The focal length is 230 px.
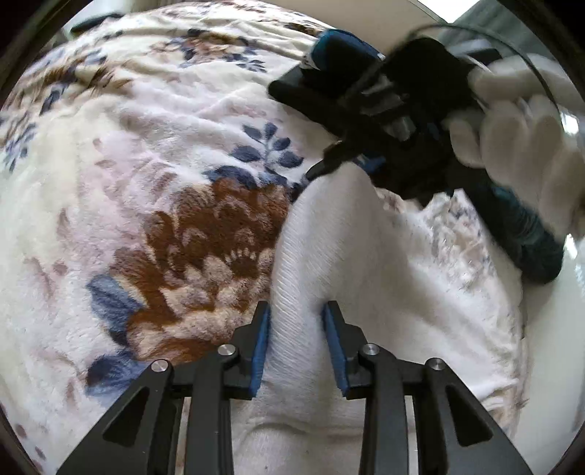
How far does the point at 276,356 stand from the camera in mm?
99

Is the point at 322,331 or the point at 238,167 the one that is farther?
the point at 238,167

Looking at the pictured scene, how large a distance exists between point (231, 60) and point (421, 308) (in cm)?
37.8

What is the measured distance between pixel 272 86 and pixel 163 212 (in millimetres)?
205

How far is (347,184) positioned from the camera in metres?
0.141

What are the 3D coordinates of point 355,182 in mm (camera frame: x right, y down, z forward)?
(42, -45, 144)

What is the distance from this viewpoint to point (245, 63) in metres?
0.232

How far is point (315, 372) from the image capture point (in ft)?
0.327

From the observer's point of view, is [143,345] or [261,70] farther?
[261,70]

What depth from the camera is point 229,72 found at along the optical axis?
208mm

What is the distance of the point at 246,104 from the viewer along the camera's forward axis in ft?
0.636

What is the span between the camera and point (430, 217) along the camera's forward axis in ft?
0.722

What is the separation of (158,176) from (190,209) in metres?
0.037

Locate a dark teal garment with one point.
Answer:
(527, 234)

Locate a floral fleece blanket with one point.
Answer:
(154, 153)

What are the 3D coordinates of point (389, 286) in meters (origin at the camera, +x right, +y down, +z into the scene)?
(0.073, 0.029, 0.158)

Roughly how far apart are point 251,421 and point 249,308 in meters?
0.065

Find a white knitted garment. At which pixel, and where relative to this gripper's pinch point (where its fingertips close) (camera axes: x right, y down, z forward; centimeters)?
[383,263], offset (6.7, -2.3, 2.6)

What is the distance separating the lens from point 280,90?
218 mm

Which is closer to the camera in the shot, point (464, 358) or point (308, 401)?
point (308, 401)
